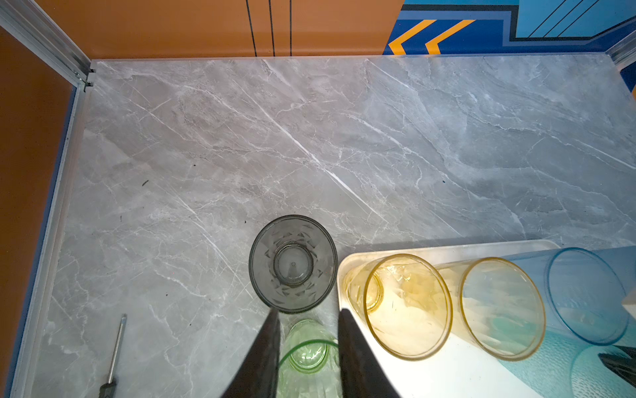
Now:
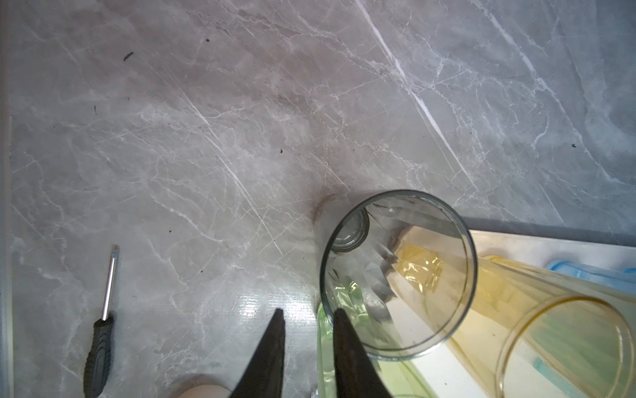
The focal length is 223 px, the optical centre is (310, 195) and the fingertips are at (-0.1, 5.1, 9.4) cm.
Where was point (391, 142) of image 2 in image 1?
[319, 202]
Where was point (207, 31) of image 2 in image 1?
[194, 160]
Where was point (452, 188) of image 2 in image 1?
[369, 225]
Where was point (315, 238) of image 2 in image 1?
[276, 280]
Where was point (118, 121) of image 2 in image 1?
[135, 223]
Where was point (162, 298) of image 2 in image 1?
[158, 355]
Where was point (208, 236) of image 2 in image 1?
[195, 294]
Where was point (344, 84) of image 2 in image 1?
[282, 173]
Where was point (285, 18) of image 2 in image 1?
[240, 145]
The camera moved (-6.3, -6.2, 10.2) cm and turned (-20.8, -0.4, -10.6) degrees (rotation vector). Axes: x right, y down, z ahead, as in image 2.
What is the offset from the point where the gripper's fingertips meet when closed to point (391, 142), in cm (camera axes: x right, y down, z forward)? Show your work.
Match in image 1: (319, 202)
Lens distortion: small
With the camera's turn undone = (319, 202) rotated by (20.8, 0.4, 10.6) degrees = (327, 121)
Disparity in x = 327 - 391 = -64 px
Pixels from centre = 327 - 310 = 17 px
Depth = (focal length * move right - pixels from centre * move ahead) / disparity = (223 * (-6.3) - 17 * 10.2) / (-64) = (-1404.9 - 173.4) / (-64) = -1578.3 / (-64) = 24.7 cm
Right of the camera: about 9.0 cm
Down from the camera: about -5.4 cm
Offset = (right, down, depth) - fingertips = (9.0, -5.4, 24.7) - (-0.1, 5.1, 9.4) = (9.1, -10.5, 15.3) cm
Would closing now pinch that exact spot? no
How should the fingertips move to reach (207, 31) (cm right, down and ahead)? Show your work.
Match in image 1: (194, 160)
Lens distortion: small, but non-square pixels can throw off triangulation
Depth by eye: about 22.5 cm
Right of the camera: about -10.3 cm
Down from the camera: about -15.5 cm
Offset = (right, down, depth) - fingertips = (-10.3, -15.5, 22.5) - (-0.1, 5.1, 9.4) = (-10.2, -20.6, 13.1) cm
Would closing now pinch that exact spot? no
